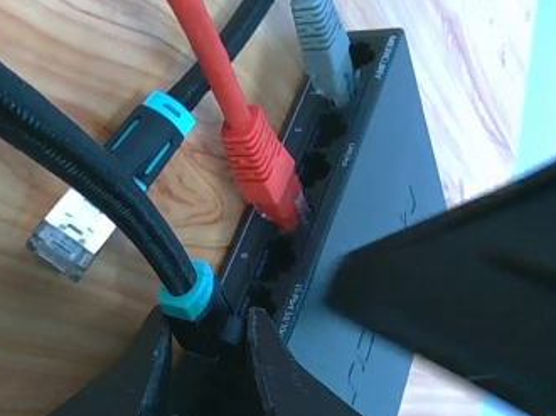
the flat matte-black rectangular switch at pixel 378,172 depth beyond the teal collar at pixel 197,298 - 7 cm
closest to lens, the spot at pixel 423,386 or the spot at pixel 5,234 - The spot at pixel 5,234
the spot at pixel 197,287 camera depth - 13 cm
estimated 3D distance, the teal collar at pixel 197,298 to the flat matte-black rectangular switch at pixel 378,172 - 8 cm
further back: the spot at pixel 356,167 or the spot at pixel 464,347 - The spot at pixel 356,167
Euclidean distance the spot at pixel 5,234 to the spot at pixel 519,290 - 9 cm
